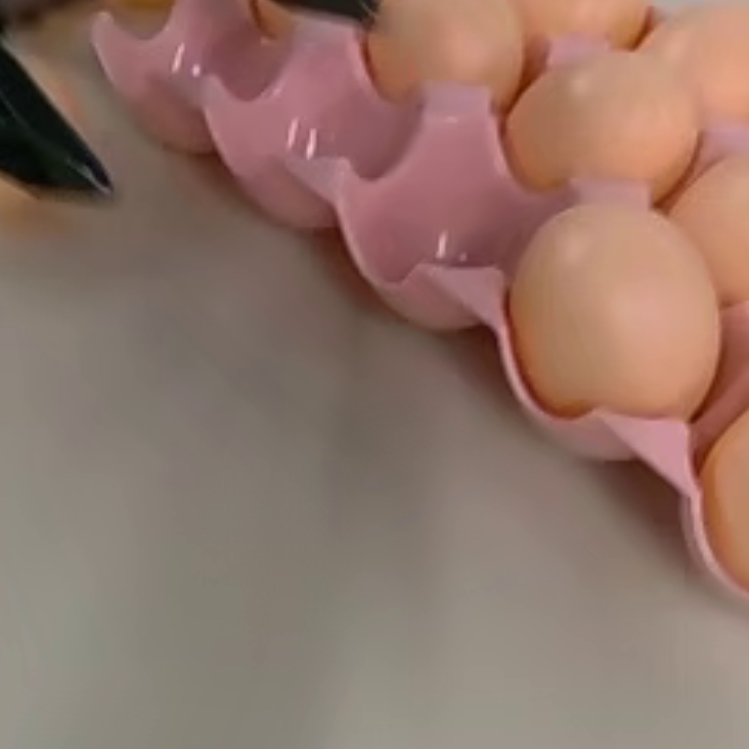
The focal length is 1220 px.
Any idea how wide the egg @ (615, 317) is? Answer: about 4 centimetres
